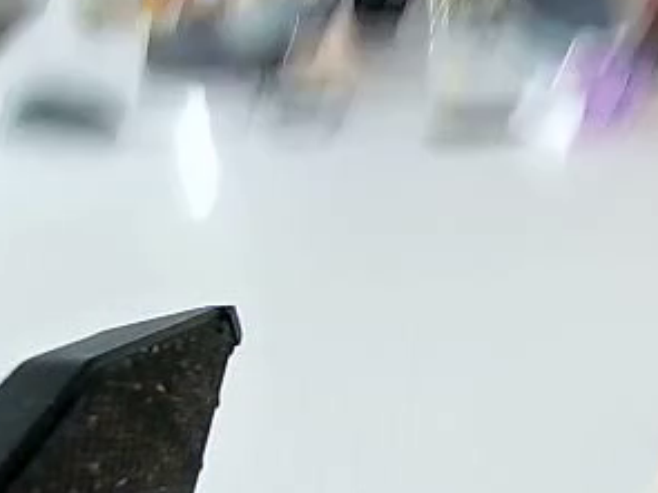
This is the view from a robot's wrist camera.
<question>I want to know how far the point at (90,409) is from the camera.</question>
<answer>7.3 centimetres.</answer>
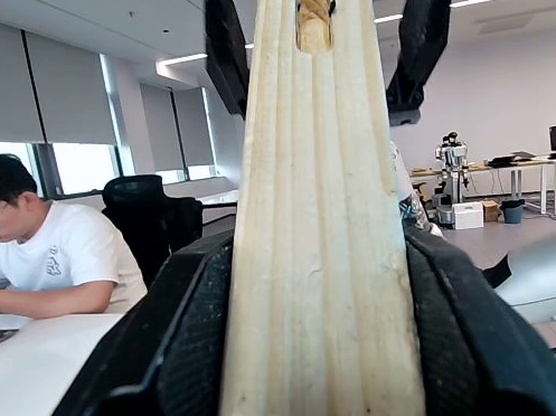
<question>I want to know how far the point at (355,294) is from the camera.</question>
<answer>7.1 centimetres.</answer>
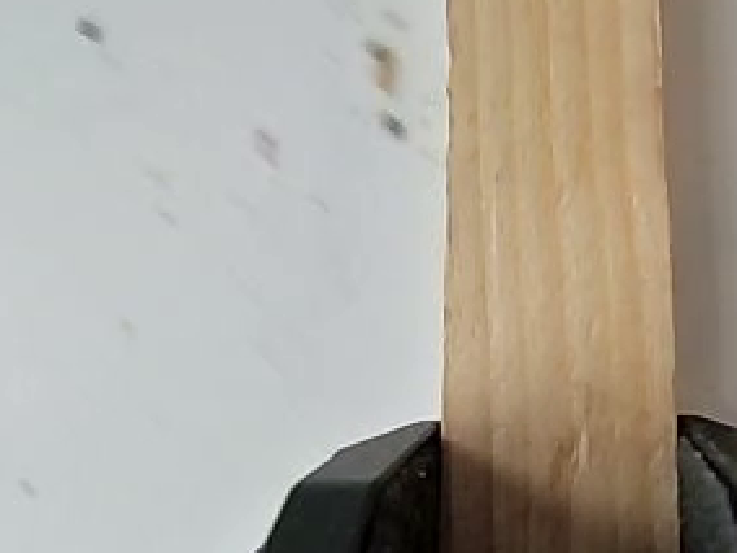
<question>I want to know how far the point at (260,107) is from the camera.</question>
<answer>13.2 centimetres.</answer>
